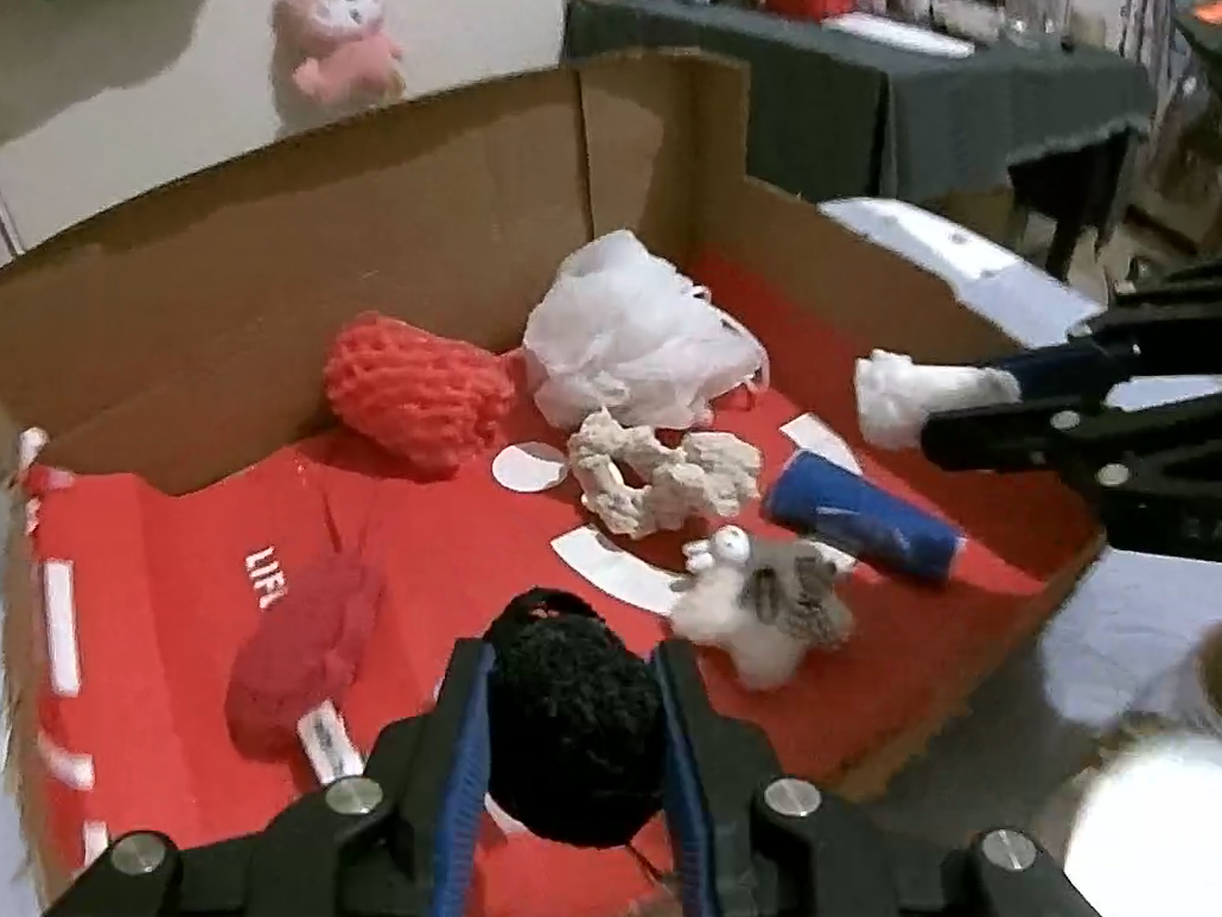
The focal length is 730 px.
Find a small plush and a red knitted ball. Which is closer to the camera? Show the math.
Small plush: pixel (757, 603), depth ≈ 23.4 cm
Red knitted ball: pixel (414, 390), depth ≈ 28.0 cm
Compare the depths: 23.4 < 28.0
Answer: small plush
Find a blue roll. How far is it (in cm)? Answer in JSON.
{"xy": [865, 513], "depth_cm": 25.4}
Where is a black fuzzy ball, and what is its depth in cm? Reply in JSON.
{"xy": [570, 739], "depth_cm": 10.4}
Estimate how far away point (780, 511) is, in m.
0.27
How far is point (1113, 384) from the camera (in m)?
0.16
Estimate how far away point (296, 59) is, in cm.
92.6
